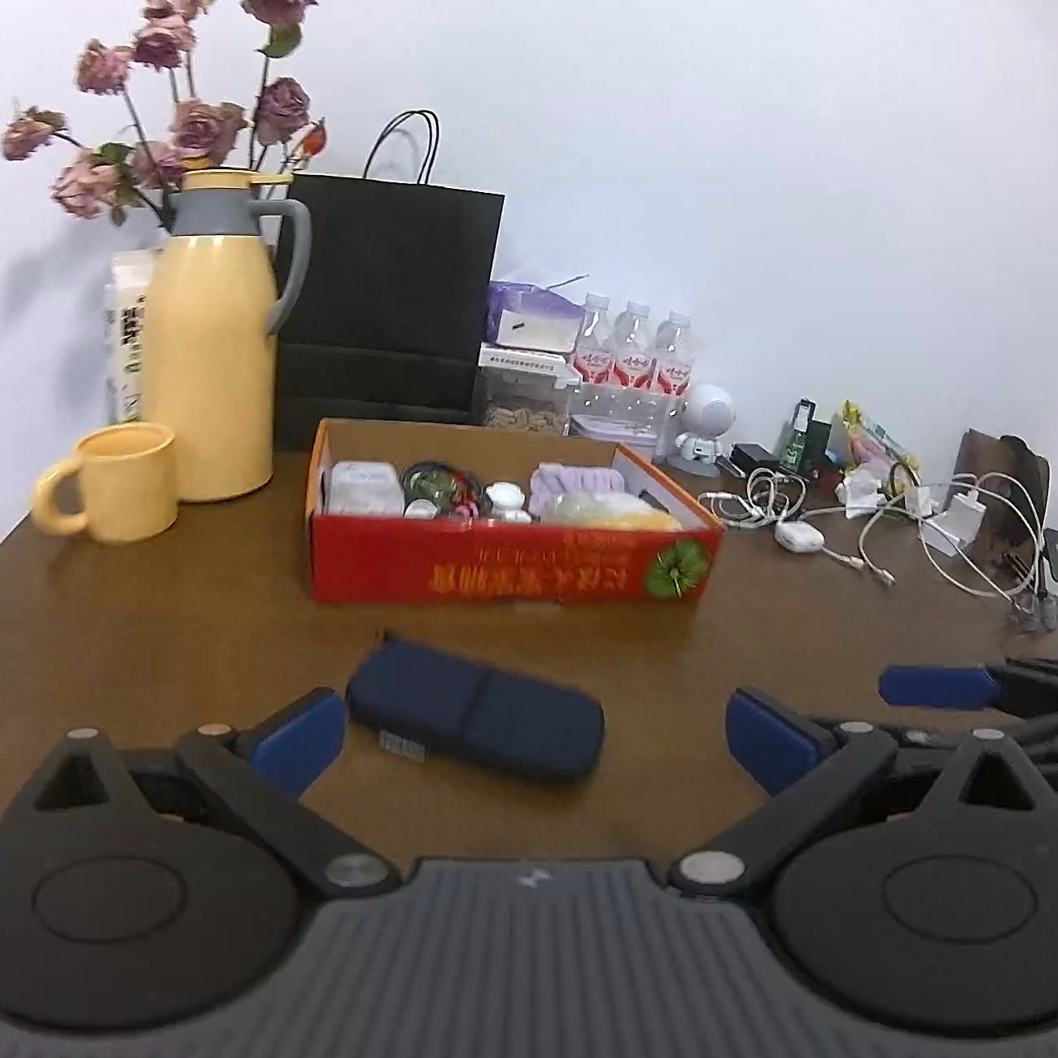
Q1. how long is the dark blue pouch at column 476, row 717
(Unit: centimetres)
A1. about 13.9 cm

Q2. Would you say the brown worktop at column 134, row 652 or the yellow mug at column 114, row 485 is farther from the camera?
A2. the yellow mug

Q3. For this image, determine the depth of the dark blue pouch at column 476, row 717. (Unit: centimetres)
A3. about 30.7 cm

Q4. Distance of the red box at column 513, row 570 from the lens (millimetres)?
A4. about 437 mm

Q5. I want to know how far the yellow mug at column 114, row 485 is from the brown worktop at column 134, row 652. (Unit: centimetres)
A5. about 16.2 cm

